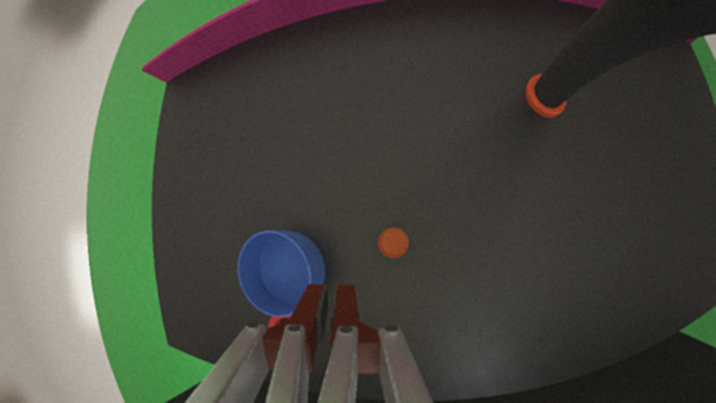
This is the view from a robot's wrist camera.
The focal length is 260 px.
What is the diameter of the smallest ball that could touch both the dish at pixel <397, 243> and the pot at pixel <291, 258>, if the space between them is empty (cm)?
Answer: 11.4
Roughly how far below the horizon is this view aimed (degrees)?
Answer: 75
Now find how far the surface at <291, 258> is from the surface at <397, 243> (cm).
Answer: 21.4
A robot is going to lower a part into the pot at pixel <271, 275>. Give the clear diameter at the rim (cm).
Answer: 15.4
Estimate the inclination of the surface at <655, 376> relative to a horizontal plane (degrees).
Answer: 90
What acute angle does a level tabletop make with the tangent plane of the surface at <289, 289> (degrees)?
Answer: 0
